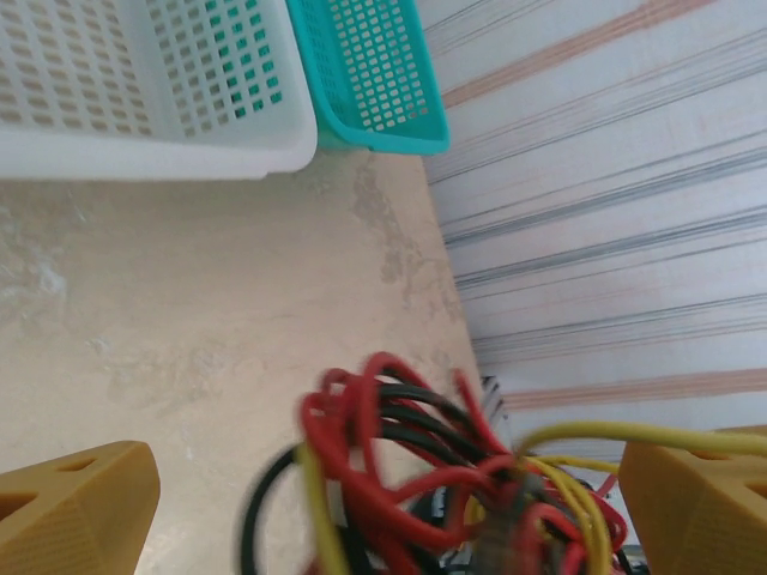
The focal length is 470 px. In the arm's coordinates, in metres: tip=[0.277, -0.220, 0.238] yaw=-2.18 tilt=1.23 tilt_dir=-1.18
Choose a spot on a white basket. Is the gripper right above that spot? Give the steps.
White basket: at (121, 89)
Going straight down, the gripper lands at: (339, 457)
Offset right in the image ~ 0.001 m
Offset up in the image ~ 0.236 m
Image right, in the arm's axes = (cos(yaw), sin(yaw)) = (cos(-2.18), sin(-2.18)) = (-0.572, -0.820)
Image up, in the arm's axes = (-sin(yaw), cos(yaw)) = (0.820, -0.572)
Move = offset right * image right + offset up * image up = 0.001 * (-0.572, -0.820) + 0.236 * (0.820, -0.572) = (0.193, -0.136) m
New position = tip + move = (0.277, -0.220) + (0.193, -0.136) = (0.470, -0.356) m
Length of the move = sqrt(0.193**2 + (-0.136)**2) = 0.236 m
Lined up (within 0.02 m)? 0.236 >= 0.02, so no
